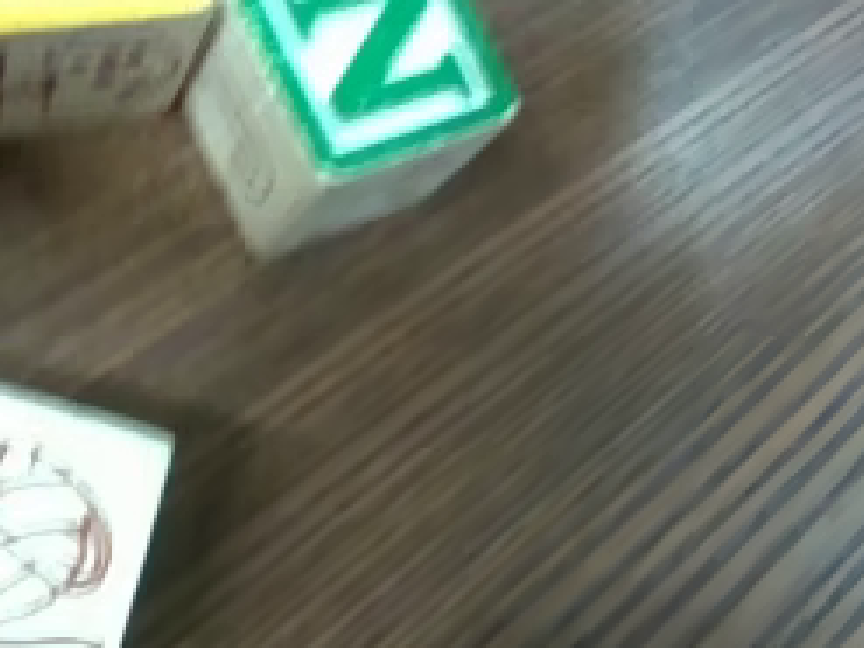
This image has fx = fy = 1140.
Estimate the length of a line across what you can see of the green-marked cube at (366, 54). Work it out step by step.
Real span ≈ 4.0 cm
Opposite edges: (196, 136), (471, 5)
Span in the image = √((471 - 196)² + (136 - 5)²) = 305 px
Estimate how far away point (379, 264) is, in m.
0.17
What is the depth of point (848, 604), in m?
0.19
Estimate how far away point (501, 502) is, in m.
0.17
